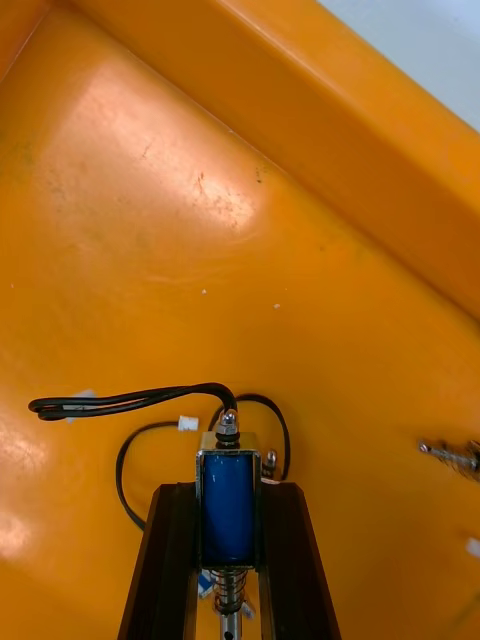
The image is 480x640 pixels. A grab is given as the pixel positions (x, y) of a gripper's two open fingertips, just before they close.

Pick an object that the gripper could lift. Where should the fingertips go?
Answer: [[181, 353], [209, 416]]

